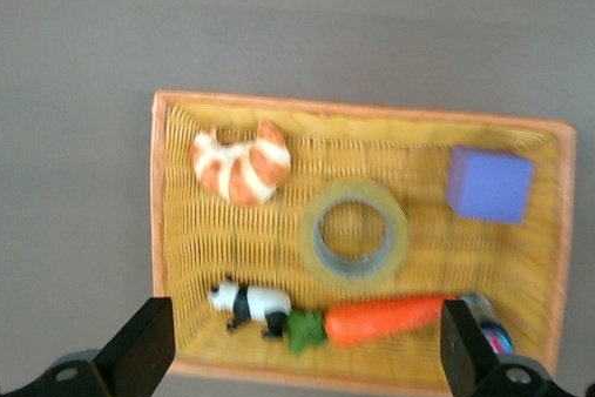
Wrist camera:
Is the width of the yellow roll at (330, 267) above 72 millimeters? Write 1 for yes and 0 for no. 1
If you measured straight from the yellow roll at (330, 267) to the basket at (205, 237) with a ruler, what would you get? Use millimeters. About 146 millimeters, straight-line.
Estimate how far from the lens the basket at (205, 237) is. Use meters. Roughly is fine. Close to 0.50 meters.
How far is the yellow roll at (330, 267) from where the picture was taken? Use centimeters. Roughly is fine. The depth is 46 centimeters.
